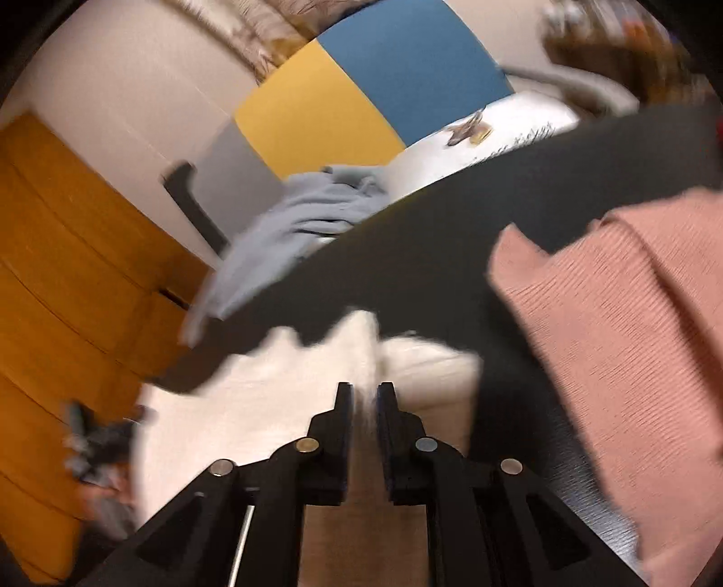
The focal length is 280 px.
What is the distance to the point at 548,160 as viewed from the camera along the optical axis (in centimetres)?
19.1

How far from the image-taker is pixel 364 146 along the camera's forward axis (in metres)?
0.70

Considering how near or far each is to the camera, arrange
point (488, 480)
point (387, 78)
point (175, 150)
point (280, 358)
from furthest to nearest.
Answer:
point (175, 150)
point (387, 78)
point (280, 358)
point (488, 480)

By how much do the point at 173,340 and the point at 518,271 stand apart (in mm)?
1441

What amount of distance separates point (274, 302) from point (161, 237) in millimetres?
1449

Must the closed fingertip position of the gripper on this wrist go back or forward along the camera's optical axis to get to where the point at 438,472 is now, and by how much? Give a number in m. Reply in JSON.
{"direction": "back", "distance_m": 0.063}

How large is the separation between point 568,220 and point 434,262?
0.11 metres

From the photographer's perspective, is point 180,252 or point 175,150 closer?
point 175,150

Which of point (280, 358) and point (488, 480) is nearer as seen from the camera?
point (488, 480)

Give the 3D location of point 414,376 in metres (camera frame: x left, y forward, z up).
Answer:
(-0.033, 0.166, -0.036)

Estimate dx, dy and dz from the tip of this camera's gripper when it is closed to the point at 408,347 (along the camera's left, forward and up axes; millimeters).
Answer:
(-31, 52, 17)

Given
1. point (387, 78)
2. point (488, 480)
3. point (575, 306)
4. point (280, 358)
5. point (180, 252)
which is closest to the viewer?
point (488, 480)

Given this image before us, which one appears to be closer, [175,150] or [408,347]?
[408,347]

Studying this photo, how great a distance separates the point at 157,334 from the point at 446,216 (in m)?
1.37

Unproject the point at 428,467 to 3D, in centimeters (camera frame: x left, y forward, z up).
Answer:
(-2.0, 7.2, -4.5)

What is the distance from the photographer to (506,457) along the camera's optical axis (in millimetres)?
105

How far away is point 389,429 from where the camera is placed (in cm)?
9.2

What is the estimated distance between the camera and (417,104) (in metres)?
0.59

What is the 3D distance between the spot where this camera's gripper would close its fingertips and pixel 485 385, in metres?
0.07

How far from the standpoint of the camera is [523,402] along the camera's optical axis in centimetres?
11.6

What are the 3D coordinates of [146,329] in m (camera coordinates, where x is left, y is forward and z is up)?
(1.024, 1.045, -0.059)

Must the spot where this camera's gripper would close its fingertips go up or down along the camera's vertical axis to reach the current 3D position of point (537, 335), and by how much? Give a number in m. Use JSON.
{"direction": "up", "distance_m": 0.027}

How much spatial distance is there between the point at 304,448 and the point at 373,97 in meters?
0.83

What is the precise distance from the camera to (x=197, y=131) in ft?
2.83

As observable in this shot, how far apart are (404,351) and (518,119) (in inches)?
22.25

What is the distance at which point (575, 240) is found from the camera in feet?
0.45

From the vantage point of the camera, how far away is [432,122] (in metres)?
0.62
